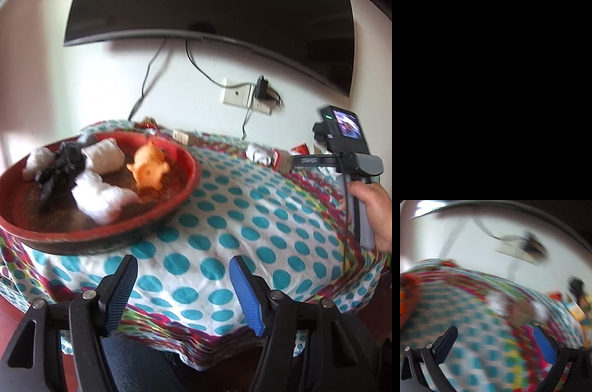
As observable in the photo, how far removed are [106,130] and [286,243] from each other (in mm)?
494

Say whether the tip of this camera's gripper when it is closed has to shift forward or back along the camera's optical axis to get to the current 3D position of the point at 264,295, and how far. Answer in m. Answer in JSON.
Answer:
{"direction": "back", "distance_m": 0.053}

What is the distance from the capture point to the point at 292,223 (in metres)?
0.252

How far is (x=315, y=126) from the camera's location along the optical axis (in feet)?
1.864

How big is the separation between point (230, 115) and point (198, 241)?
1.696 feet

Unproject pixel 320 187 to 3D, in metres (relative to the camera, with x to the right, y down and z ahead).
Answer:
(0.327, -0.029, 0.406)

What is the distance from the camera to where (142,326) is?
271 millimetres

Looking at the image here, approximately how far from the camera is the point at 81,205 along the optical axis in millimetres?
176

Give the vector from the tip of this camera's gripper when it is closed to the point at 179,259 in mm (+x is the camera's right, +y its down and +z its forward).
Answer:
(-6, 17, 44)

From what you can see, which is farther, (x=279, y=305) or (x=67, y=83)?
(x=67, y=83)

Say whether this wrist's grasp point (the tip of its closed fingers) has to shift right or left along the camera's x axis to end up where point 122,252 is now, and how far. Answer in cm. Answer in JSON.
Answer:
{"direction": "left", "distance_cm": 6.1}

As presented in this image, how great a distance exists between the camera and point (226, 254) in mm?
185

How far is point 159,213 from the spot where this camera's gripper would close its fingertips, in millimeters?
52

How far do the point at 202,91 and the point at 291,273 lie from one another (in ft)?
1.833

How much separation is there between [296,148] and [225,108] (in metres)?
0.324

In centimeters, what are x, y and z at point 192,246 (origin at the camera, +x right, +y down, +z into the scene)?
(-0.3, 5.2, 18.8)

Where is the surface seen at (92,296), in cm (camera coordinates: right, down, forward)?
(-4.6, 4.5, 6.5)

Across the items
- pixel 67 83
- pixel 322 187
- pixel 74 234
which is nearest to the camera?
pixel 74 234

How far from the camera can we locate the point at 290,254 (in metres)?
0.198

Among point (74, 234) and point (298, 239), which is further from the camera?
point (298, 239)

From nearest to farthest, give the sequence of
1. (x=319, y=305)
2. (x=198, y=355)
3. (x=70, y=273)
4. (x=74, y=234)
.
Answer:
(x=319, y=305) → (x=74, y=234) → (x=70, y=273) → (x=198, y=355)

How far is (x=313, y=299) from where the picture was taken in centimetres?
18.1

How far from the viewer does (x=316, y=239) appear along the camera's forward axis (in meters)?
0.230

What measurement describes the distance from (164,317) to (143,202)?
156 millimetres

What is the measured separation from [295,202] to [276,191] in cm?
4.3

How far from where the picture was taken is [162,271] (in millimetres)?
158

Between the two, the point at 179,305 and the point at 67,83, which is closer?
the point at 179,305
